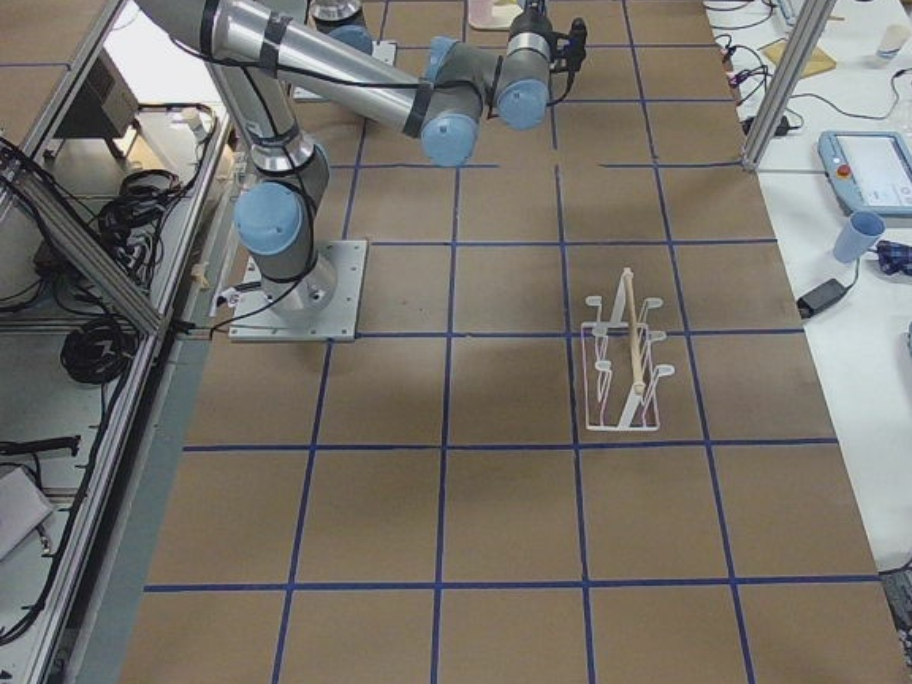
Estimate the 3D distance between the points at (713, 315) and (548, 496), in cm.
51.5
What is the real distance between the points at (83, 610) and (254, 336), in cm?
117.3
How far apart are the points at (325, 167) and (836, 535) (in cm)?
114.7
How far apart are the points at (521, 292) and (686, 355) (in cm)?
35.8
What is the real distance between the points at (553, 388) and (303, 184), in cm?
60.5
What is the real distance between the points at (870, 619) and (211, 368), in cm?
123.4
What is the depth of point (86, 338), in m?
1.938
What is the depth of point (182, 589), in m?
0.943
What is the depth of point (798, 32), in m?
1.130
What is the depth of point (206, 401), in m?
1.111
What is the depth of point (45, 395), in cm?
185.3
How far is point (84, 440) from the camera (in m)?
1.777
